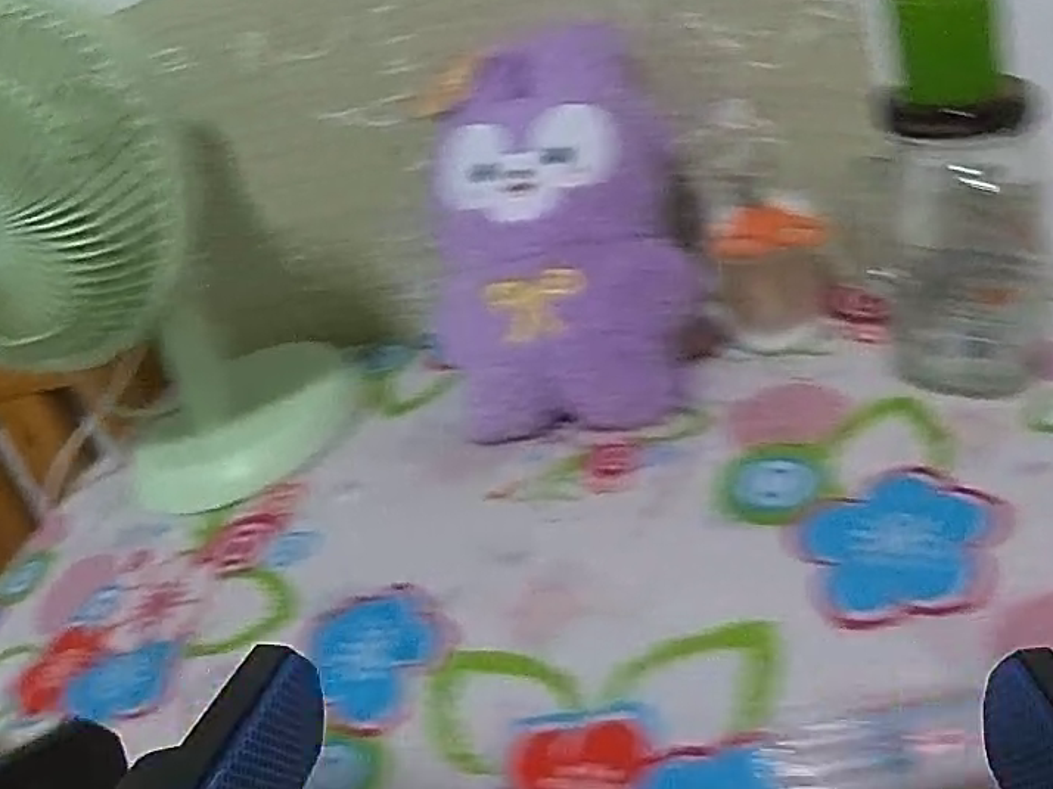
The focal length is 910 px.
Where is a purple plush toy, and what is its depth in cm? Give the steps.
Location: (564, 308)
Endpoints: (438, 242), (664, 221)
Size in the image = sqrt((664 - 438)^2 + (242 - 221)^2) = 227 px
Actual size: about 11.8 cm
Distance from the camera = focal length * actual size / size in the image = 910 * 11.8 / 227 = 47.3 cm
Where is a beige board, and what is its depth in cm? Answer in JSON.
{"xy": [301, 55], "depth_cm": 51.8}
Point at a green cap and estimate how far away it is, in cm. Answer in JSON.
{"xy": [949, 28], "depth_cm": 33.6}
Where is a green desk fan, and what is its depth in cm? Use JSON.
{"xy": [14, 148], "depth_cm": 32.7}
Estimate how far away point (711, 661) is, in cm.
31.6
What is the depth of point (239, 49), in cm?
52.1
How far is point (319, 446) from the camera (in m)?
0.512
